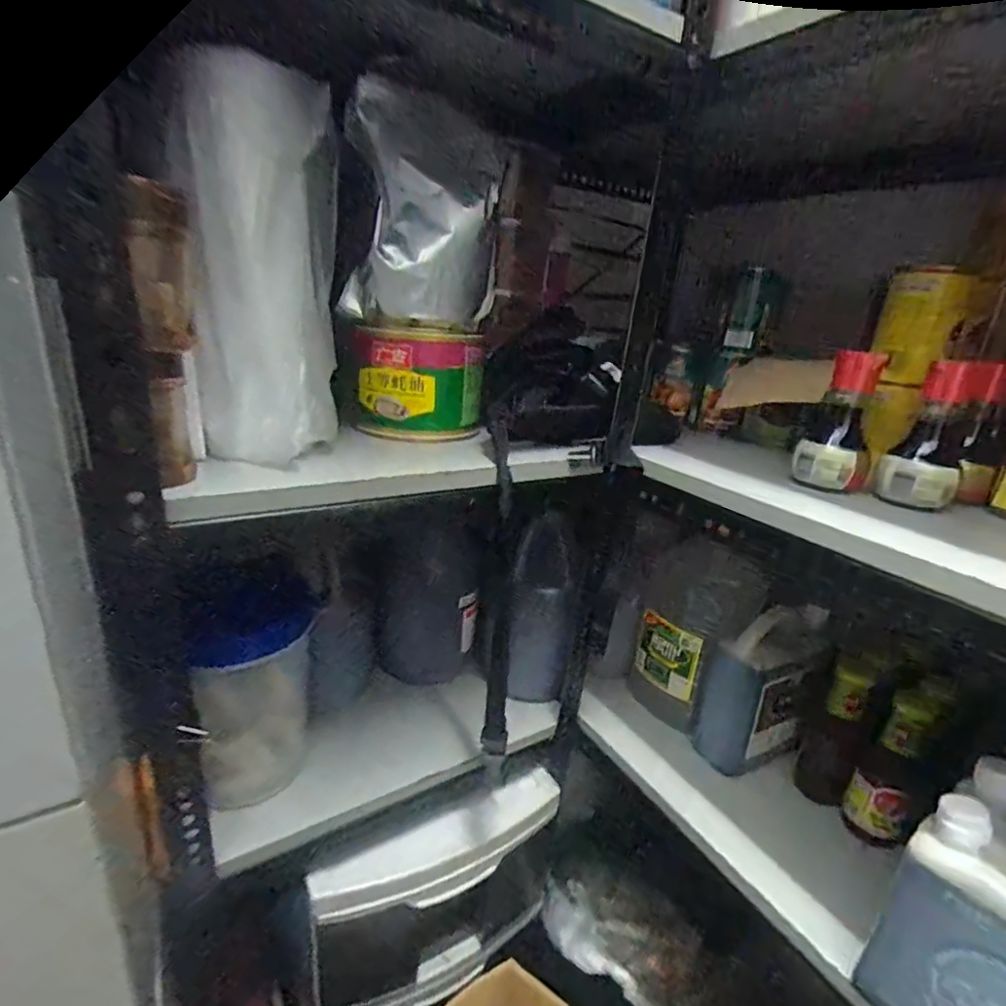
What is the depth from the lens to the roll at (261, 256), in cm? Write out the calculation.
Opposite edges: (253, 53), (251, 462)
Physical size parallel to the image plane ≈ 34.5 cm
Size in the image = sqrt((253 - 251)^2 + (462 - 53)^2) = 409 px
Focal length ≈ 550 px
Depth = focal length * physical size / size in the image = 550 * 34.5 / 409 = 46.4 cm
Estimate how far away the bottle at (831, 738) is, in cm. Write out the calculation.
Opposite edges: (862, 651), (812, 801)
Physical size parallel to the image plane ≈ 19.4 cm
Size in the image = sqrt((862 - 812)^2 + (801 - 651)^2) = 158 px
Depth = focal length * physical size / size in the image = 550 * 19.4 / 158 = 67.5 cm
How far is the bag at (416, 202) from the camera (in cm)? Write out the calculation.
Opposite edges: (424, 91), (424, 325)
Physical size parallel to the image plane ≈ 24.2 cm
Size in the image = 325 - 91 = 234 px
Depth = focal length * physical size / size in the image = 550 * 24.2 / 234 = 56.9 cm
